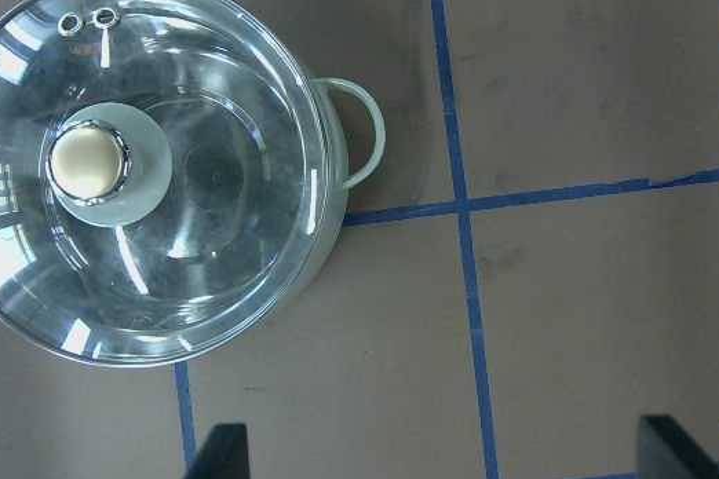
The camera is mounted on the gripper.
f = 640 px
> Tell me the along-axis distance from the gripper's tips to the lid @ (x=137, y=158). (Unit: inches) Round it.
about 7 inches
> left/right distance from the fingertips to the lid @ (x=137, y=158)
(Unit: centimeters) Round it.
left 15 centimeters
